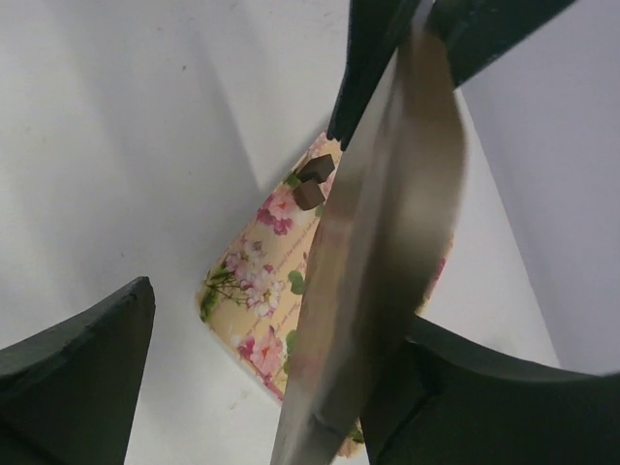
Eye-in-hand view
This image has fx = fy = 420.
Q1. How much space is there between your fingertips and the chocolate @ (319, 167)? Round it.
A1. 25 cm

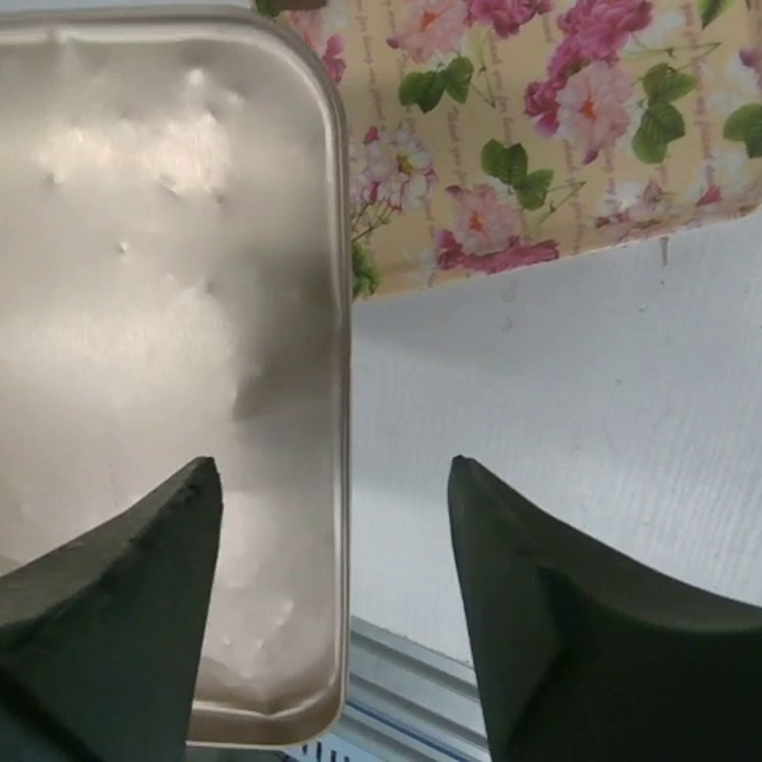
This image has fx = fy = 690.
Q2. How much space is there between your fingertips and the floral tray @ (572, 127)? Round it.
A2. 21 cm

